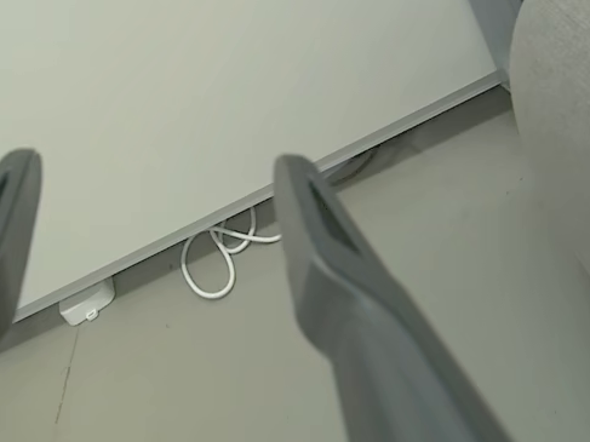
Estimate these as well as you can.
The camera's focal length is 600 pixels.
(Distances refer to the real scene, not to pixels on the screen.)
measured distance pixel (411, 384) to pixel (493, 90)	899 mm
measured distance pixel (338, 92) to pixel (179, 385)	432 mm
measured distance pixel (258, 143) to pixel (544, 352)	397 mm
farther one between pixel (338, 92) and pixel (493, 90)	pixel (493, 90)
depth diff pixel (193, 288) - pixel (411, 384)	820 mm
depth to pixel (258, 143)	806 mm
